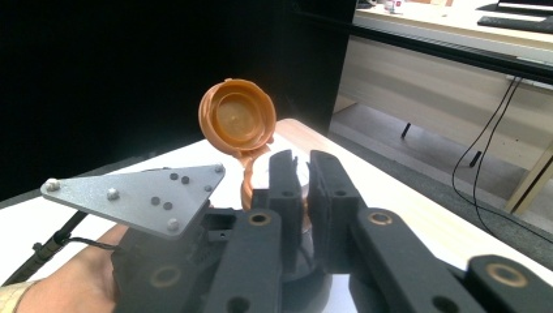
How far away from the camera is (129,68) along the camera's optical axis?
94.6 centimetres

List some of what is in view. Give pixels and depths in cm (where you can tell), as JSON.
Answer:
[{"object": "spout", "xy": [248, 185]}, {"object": "cap", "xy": [236, 118], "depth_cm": 14.5}]

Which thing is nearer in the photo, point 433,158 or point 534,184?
point 534,184

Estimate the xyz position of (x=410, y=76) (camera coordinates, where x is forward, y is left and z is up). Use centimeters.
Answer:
(139.7, -66.4, 39.6)

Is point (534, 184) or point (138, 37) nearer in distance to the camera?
point (138, 37)

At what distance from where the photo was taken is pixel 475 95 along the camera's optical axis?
47.94 inches

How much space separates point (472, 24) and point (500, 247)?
1.183 m

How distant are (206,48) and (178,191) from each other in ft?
3.223

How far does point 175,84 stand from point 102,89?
0.237 metres

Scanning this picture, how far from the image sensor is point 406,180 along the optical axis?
4.970 feet

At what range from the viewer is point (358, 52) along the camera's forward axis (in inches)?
61.36

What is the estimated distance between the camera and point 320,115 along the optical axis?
1516 mm

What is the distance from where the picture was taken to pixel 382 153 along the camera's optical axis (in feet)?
5.595

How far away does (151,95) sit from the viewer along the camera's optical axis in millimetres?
1025

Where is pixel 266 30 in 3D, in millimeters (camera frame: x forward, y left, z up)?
(1119, 37, 497)

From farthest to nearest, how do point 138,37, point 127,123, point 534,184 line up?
point 534,184 > point 127,123 > point 138,37

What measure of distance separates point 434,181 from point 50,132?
67.05 inches

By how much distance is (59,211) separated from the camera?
41.6 centimetres
